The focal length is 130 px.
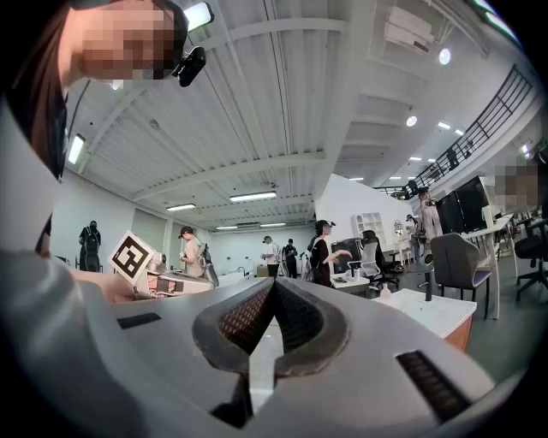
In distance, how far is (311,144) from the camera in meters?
2.072

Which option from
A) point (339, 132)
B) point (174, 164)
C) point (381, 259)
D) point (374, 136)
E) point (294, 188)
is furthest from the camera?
point (374, 136)

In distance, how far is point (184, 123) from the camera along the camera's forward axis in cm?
145.1

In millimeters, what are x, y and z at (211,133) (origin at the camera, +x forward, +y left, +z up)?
(1718, 994, 1309)

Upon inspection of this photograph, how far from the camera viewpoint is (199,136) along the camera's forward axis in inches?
68.33

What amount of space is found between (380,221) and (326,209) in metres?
2.093

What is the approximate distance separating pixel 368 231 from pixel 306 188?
2.053 meters

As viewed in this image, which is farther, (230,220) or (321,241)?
(230,220)

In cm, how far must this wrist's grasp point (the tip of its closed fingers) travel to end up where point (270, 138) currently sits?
224.9

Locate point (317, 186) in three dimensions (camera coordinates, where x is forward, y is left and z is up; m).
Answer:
(3.279, -1.143, 0.764)

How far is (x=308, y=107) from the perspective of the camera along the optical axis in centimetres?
142.0

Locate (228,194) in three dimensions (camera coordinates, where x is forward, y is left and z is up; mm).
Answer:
(3666, 1354, 625)

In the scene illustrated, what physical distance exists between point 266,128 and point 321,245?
1856 mm

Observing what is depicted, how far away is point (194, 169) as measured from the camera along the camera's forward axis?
8.132 ft

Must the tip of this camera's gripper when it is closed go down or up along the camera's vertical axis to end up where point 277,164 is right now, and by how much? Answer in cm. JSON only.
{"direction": "up", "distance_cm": 99.5}

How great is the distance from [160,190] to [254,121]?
9.876 feet

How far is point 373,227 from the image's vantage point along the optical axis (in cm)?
359.4

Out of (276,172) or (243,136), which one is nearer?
(243,136)

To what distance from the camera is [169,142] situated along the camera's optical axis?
1690 mm

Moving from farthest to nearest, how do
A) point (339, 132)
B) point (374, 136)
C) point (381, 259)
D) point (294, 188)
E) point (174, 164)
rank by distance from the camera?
point (374, 136), point (294, 188), point (174, 164), point (381, 259), point (339, 132)

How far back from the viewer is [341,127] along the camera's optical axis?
1441 mm

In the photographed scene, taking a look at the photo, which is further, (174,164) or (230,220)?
(230,220)

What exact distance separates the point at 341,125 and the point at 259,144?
51.11 inches

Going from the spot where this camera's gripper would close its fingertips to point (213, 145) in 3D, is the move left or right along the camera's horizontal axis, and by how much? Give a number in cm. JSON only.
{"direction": "left", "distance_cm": 103.7}

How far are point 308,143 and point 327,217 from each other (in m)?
2.251

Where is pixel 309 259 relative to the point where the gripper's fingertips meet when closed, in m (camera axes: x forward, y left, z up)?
(1.449, -0.456, -0.505)

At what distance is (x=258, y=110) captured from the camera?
4.757 feet
